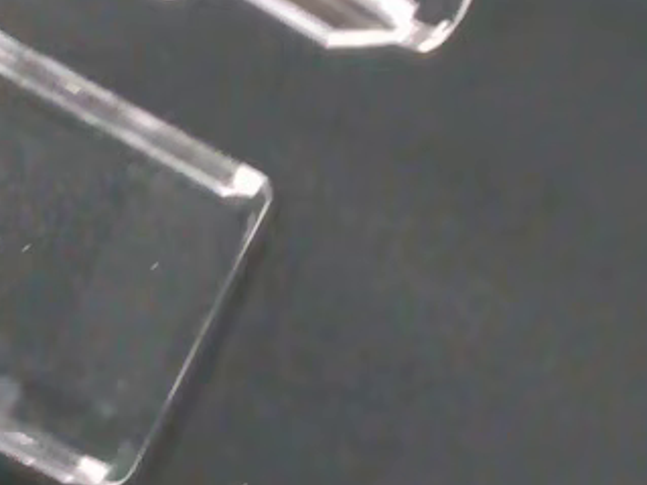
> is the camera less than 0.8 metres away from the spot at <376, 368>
yes
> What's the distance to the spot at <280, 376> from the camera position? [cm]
33.8 centimetres
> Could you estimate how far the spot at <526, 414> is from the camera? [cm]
35.9 centimetres
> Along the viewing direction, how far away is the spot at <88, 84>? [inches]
13.9 inches
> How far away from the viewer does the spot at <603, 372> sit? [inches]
14.8 inches
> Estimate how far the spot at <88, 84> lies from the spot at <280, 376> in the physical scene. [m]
0.099 metres
